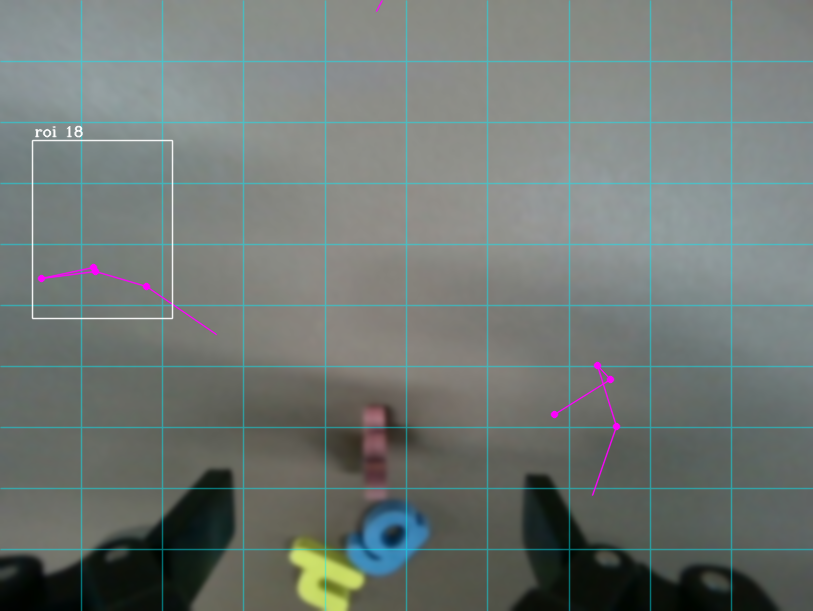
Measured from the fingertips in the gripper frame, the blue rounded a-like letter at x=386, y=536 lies 0.0 inches right, 1.5 inches down and 1.7 inches forward.
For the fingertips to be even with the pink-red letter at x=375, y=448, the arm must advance 0.9 inches.
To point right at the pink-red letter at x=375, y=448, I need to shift 0.1 inches left and 0.3 inches up.
